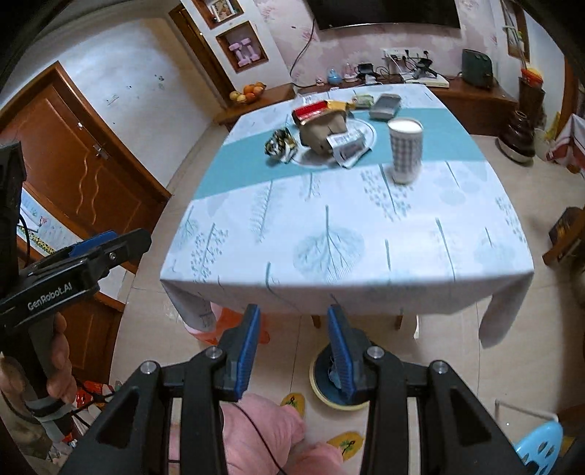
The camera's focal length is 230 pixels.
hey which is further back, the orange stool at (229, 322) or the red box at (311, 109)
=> orange stool
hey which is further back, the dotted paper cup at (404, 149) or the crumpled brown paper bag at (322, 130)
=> crumpled brown paper bag
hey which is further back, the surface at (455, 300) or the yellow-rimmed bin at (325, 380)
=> yellow-rimmed bin at (325, 380)
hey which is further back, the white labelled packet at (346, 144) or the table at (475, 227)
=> white labelled packet
